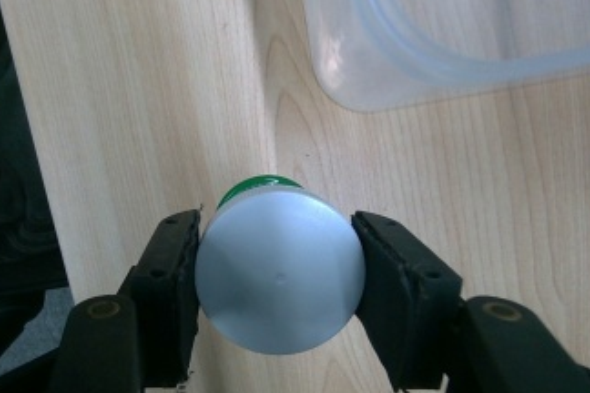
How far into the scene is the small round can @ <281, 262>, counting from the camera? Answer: Its depth is about 0.086 m.
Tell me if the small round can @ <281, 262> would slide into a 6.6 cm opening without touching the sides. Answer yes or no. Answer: yes
